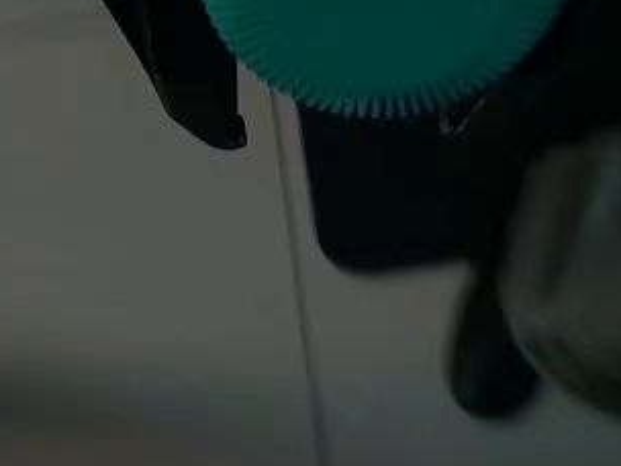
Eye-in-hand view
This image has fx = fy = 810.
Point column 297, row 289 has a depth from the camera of 63.6 cm.
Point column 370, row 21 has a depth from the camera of 7.2 cm.
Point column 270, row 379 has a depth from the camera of 61.8 cm.
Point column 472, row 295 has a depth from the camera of 60.5 cm.
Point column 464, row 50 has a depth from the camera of 7.4 cm.
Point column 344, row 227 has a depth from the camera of 64.5 cm.
